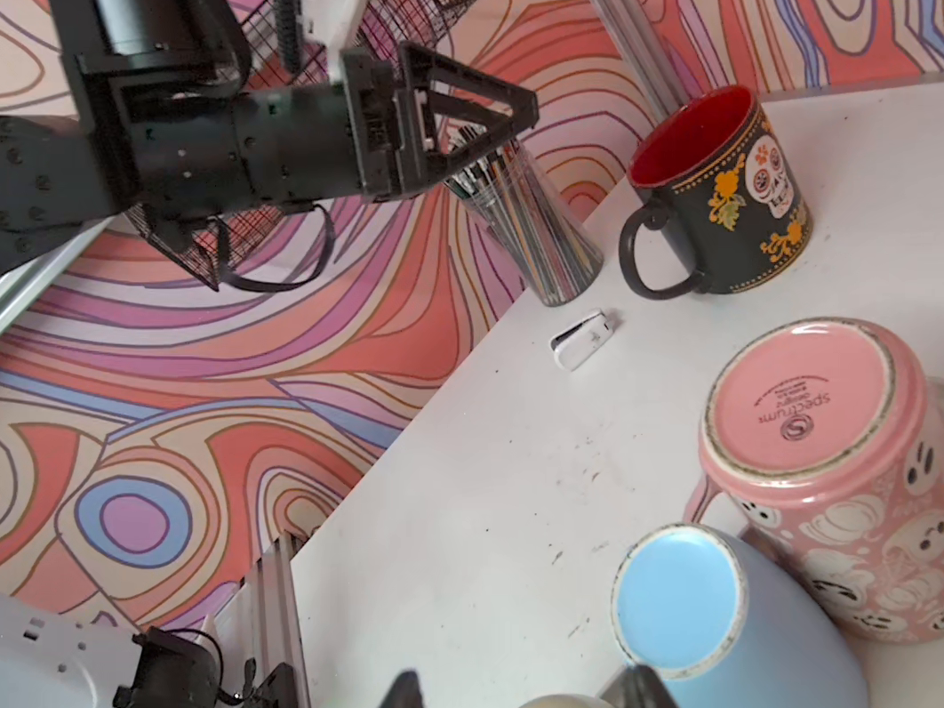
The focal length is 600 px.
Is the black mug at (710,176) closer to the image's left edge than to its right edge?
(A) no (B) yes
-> A
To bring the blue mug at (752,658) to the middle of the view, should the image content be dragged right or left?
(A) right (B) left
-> B
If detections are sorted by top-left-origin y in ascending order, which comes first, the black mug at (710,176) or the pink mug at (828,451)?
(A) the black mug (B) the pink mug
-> A
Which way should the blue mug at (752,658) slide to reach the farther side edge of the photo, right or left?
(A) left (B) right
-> A
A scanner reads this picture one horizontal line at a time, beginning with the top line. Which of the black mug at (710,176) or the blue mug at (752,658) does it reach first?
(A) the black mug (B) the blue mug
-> A
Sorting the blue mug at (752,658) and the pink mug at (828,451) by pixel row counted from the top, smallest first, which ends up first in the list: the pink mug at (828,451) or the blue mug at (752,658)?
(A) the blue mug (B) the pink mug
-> B
